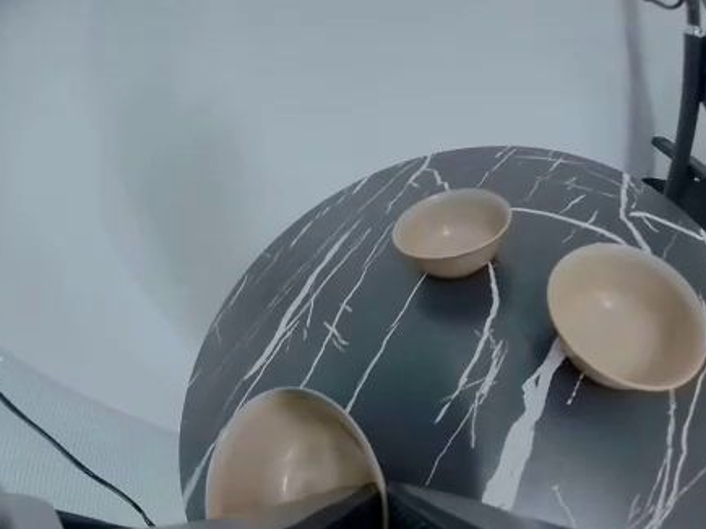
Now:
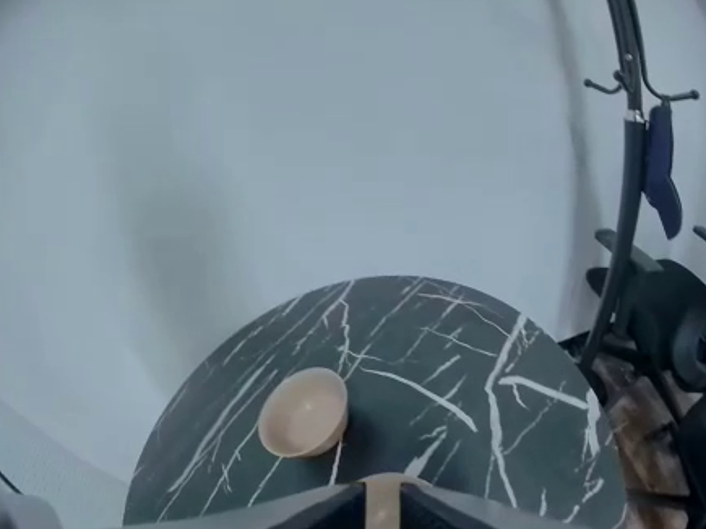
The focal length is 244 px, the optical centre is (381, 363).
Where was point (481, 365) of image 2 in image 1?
[607, 203]
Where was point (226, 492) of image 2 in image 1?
[338, 347]
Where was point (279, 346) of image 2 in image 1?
[363, 212]
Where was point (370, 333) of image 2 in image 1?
[477, 185]
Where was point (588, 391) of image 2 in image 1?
[700, 229]
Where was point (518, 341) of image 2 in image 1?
[631, 189]
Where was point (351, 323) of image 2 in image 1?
[449, 181]
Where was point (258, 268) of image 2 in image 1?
[318, 150]
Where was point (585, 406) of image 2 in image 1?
[701, 238]
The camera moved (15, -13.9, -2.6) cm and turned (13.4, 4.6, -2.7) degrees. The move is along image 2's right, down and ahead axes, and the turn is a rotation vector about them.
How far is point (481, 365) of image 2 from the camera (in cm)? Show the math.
Same point in image 1: (607, 203)
Lens distortion: too large to triangulate
Depth: about 30.0 cm
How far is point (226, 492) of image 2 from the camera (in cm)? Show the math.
Same point in image 1: (338, 347)
Lens distortion: too large to triangulate
Depth: about 28.5 cm
